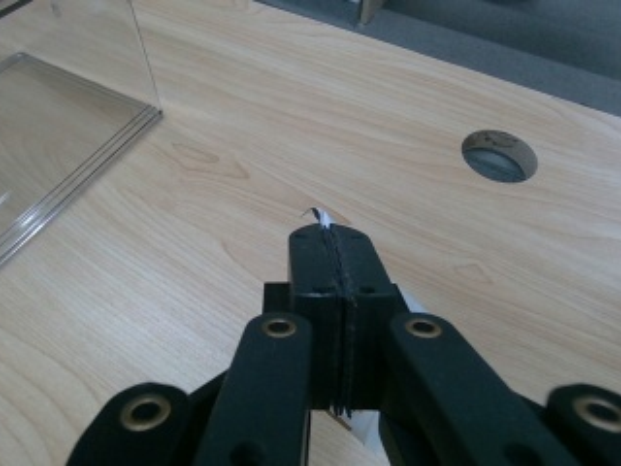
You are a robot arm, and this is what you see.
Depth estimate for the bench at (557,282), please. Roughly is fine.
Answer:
24 centimetres
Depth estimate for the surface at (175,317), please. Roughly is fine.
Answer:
21 centimetres
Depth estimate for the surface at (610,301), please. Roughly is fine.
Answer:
23 centimetres
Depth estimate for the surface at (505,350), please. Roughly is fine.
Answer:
21 centimetres
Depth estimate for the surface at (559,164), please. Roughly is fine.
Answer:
29 centimetres
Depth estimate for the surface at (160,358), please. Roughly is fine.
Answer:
20 centimetres
